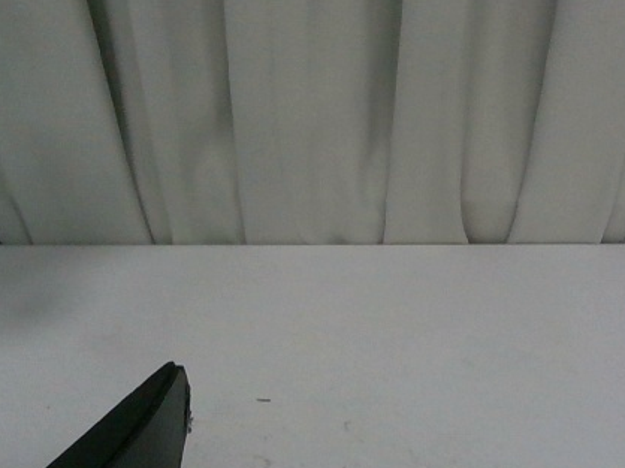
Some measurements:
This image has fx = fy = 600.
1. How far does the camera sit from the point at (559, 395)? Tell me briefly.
16.7 in.
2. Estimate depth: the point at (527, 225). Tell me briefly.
The camera is 22.8 in from the point at (527, 225).
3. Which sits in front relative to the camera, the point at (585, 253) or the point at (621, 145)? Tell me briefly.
The point at (621, 145) is closer to the camera.
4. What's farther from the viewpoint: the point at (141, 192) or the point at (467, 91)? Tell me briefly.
The point at (141, 192).
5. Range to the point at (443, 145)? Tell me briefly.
Somewhere near 20.8 in.
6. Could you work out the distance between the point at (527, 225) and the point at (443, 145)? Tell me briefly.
About 5.1 in, straight-line.
